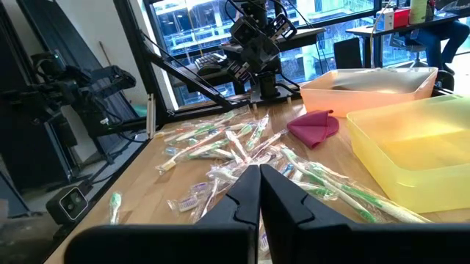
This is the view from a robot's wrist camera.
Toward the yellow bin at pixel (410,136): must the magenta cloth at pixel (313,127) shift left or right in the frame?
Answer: right
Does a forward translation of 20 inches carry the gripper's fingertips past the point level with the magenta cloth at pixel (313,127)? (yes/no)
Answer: yes
